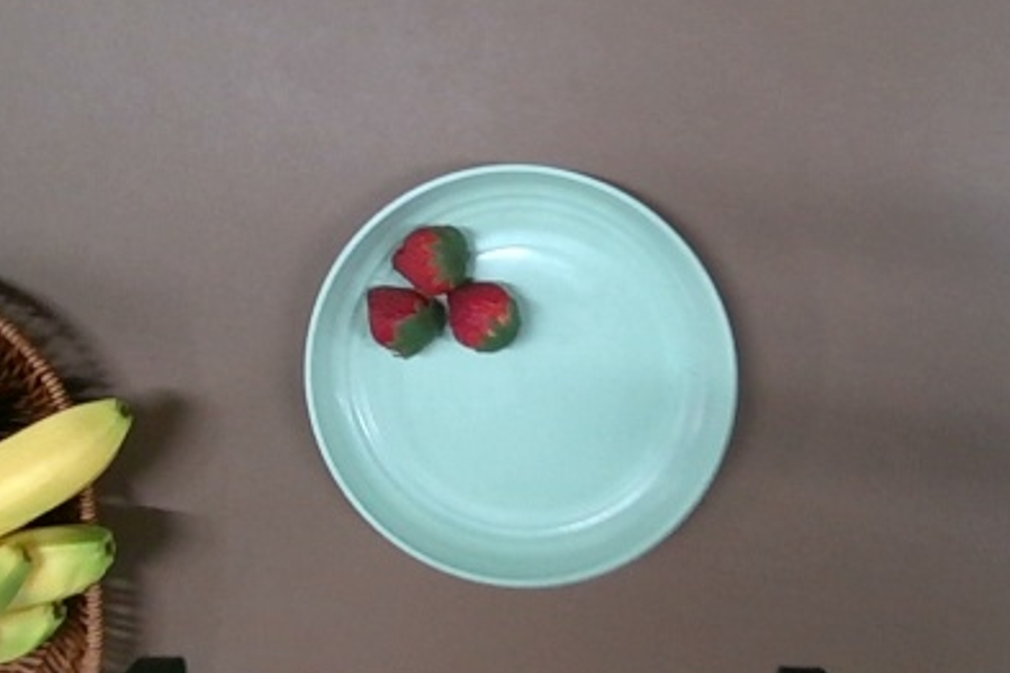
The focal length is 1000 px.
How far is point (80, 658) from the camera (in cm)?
50.3
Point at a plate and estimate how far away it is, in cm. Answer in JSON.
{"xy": [533, 463], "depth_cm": 48.5}
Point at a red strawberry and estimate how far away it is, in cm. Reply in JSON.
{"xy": [430, 258], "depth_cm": 44.0}
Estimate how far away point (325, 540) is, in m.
0.508
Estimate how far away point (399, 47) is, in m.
0.455
